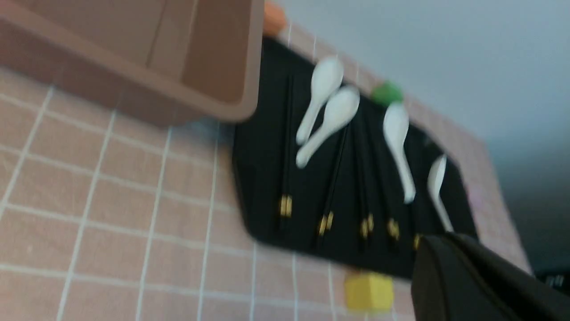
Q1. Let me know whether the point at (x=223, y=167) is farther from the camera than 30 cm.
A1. Yes.

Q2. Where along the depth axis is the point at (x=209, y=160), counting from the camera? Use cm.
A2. 36.7

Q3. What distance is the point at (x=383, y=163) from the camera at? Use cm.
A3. 54.4

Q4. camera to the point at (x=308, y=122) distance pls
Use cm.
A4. 47.3

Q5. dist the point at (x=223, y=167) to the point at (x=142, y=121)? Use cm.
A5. 8.2

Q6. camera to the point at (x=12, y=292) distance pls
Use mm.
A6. 231

